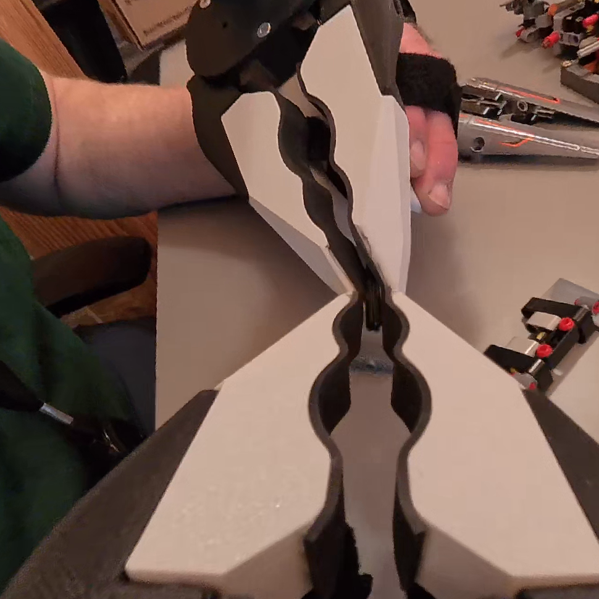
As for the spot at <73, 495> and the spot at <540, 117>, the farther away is the spot at <540, 117>.
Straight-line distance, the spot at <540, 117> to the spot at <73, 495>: 32.5 cm.
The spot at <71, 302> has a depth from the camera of 50.8 cm.
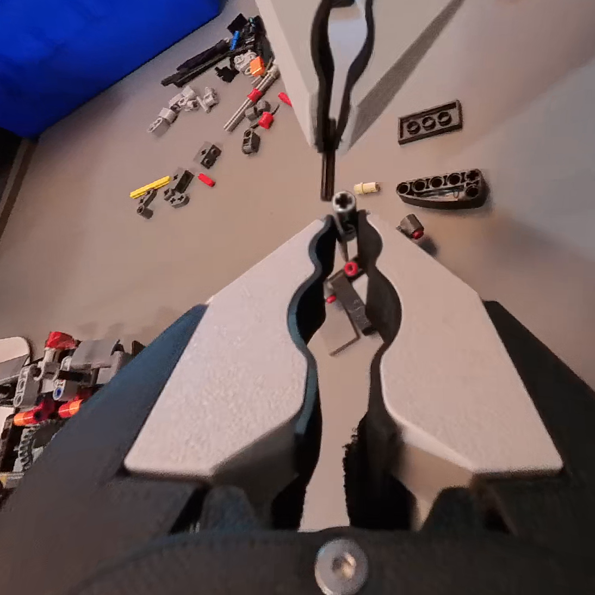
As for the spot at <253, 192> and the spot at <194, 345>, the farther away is the spot at <253, 192>.
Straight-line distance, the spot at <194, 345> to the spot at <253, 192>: 19.4 cm.
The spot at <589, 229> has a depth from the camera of 15.3 cm.
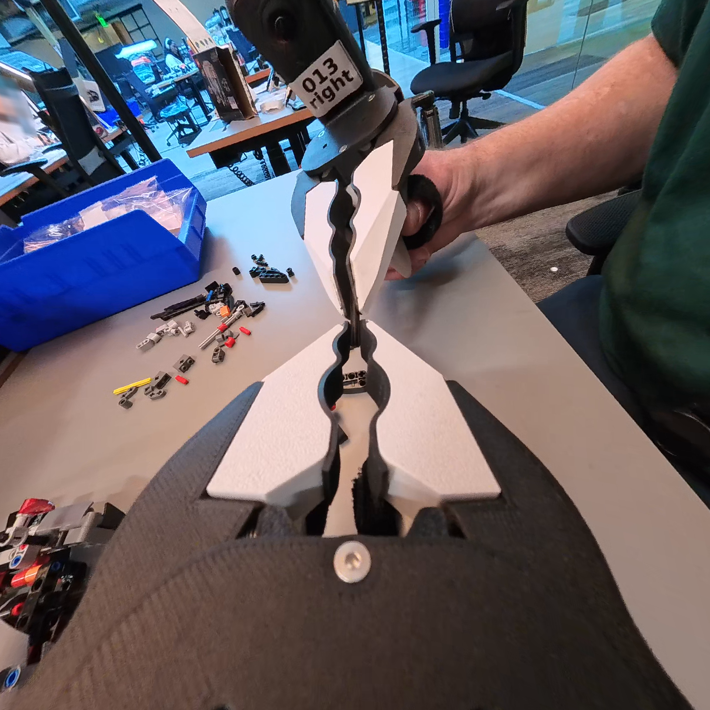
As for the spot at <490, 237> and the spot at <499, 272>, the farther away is the spot at <490, 237>.
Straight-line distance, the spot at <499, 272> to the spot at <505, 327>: 6.7 cm.
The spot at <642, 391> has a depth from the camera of 19.8 cm.
